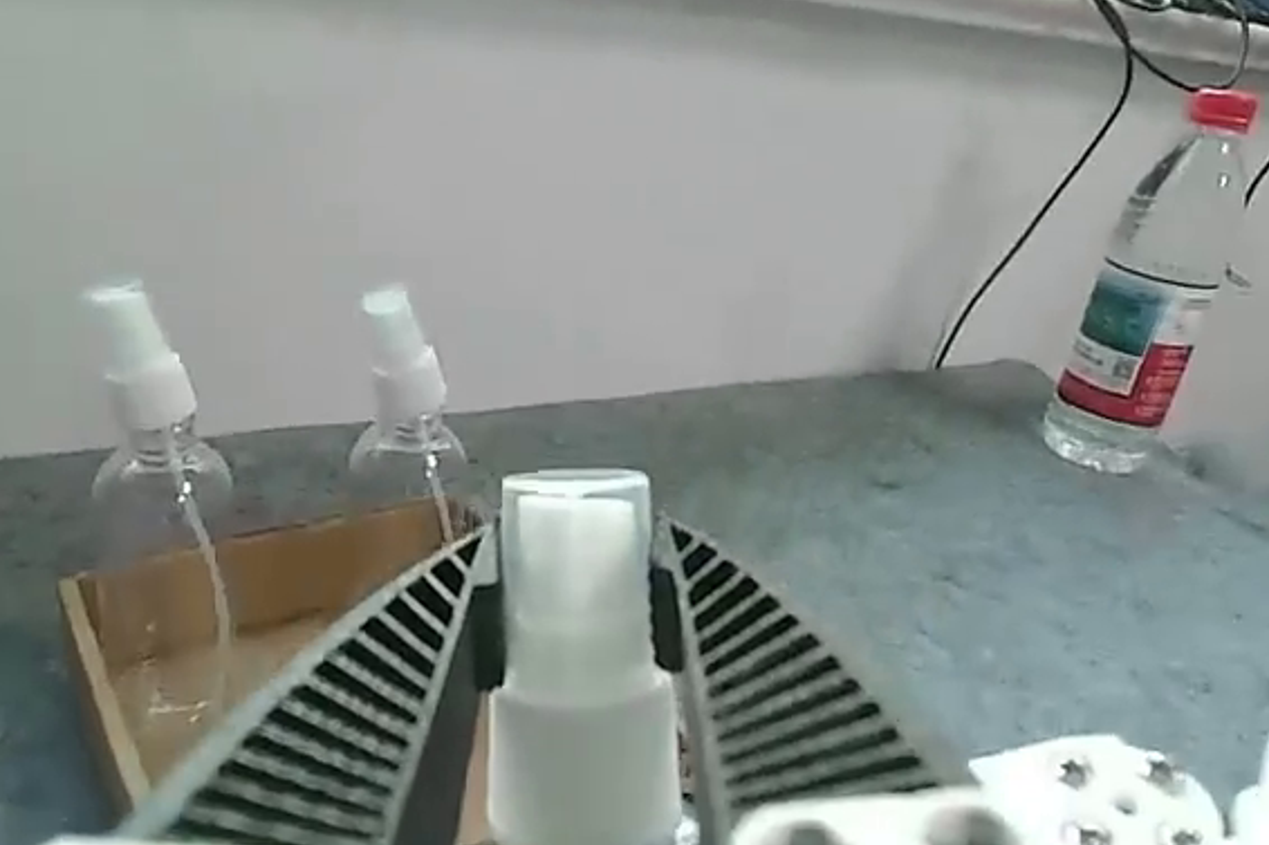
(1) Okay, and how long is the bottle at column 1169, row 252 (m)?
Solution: Around 0.219 m, longest side.
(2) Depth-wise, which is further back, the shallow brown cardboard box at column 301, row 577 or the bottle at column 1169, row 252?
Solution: The bottle sits farther back.
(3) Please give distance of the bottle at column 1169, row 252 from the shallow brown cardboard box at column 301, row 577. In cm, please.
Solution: Approximately 48.2 cm.
